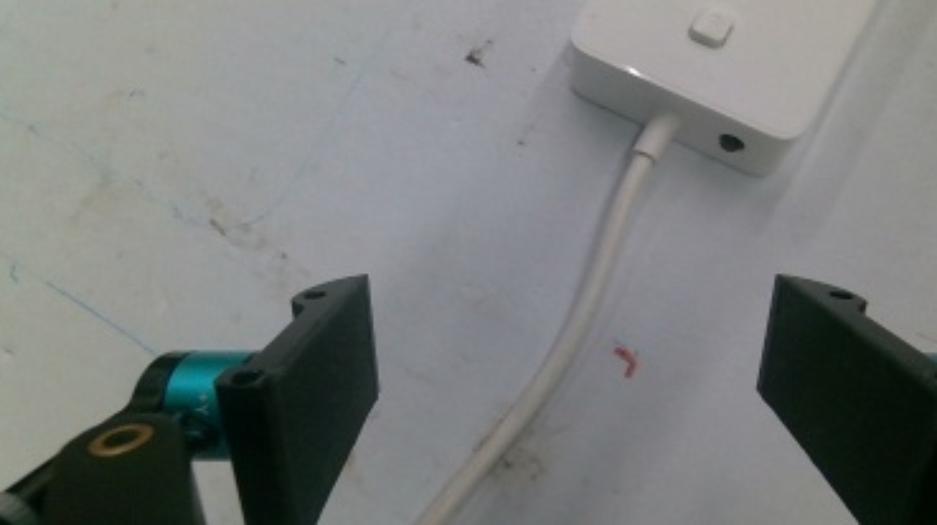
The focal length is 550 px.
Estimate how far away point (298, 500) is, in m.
0.077
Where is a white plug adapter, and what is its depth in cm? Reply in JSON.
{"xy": [724, 62], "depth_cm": 18.1}
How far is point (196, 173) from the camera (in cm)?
23.2
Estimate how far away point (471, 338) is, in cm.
20.4
